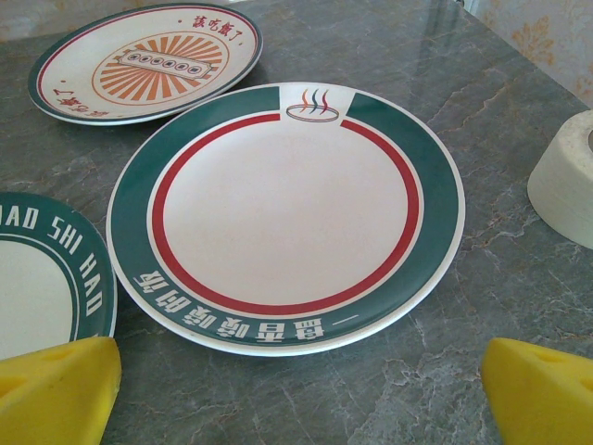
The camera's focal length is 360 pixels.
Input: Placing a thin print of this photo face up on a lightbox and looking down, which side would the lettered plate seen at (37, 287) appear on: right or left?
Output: left
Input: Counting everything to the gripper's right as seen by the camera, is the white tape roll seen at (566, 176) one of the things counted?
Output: yes
